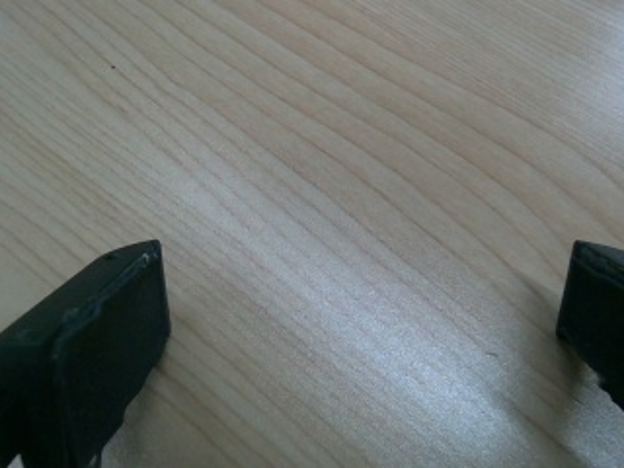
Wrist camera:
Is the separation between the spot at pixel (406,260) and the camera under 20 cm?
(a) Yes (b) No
(a) Yes
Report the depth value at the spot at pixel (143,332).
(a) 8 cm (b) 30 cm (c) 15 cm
(a) 8 cm
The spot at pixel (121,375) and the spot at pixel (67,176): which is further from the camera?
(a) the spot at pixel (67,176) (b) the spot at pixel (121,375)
(a) the spot at pixel (67,176)
